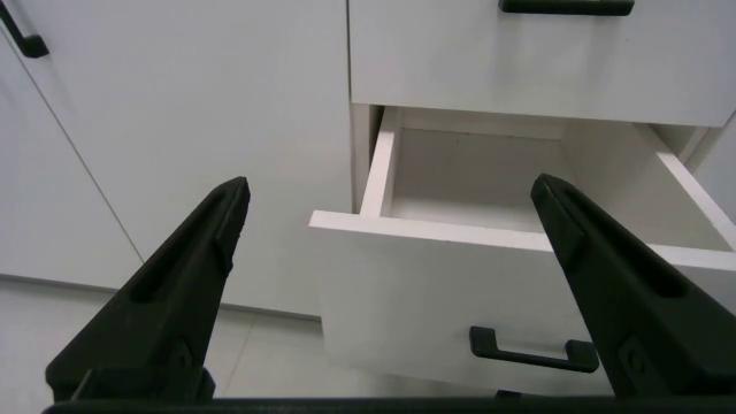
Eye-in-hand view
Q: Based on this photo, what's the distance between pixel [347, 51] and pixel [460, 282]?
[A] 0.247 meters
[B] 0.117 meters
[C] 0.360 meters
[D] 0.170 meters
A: A
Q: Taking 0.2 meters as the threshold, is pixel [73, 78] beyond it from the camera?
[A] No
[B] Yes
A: B
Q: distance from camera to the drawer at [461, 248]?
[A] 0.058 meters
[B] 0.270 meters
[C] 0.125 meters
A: B
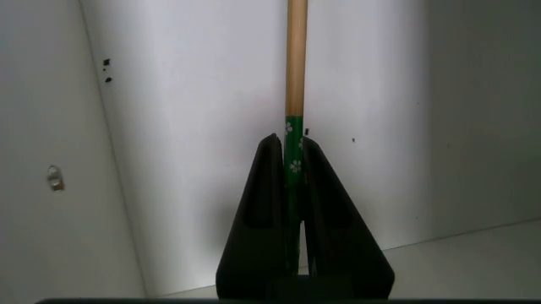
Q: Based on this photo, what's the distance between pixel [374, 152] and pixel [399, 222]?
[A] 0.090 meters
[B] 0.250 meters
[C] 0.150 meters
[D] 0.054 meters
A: D
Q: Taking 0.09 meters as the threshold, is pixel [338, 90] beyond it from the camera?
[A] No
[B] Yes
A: B
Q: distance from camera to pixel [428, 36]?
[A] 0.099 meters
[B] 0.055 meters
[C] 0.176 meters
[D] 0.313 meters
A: C
